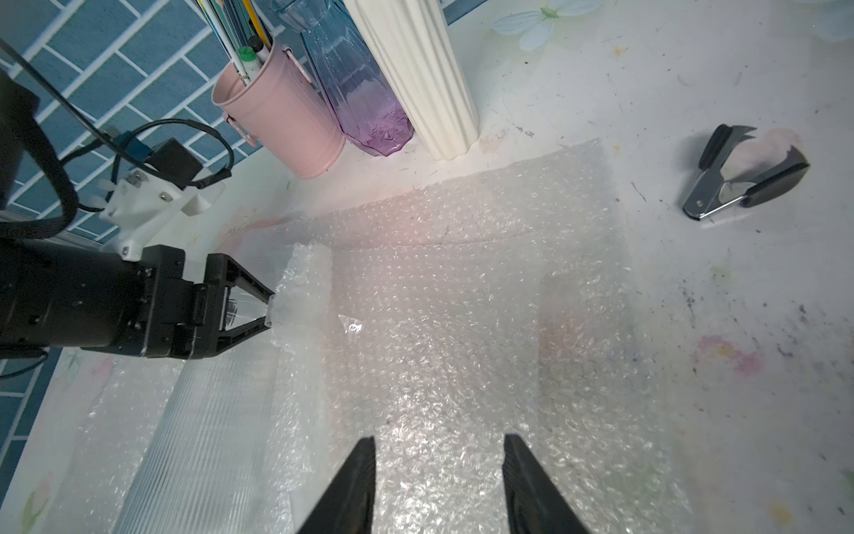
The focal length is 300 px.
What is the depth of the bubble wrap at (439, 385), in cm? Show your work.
Physical size: about 30.0 cm
Edge pixels: (274, 426), (634, 338)
Size in the image = sqrt((634 - 274)^2 + (426 - 338)^2) = 371 px
Depth = focal length * physical size / size in the image = 300 * 30.0 / 371 = 24.3 cm
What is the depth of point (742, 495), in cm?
14.6
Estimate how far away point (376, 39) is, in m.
0.213
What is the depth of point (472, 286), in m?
0.246
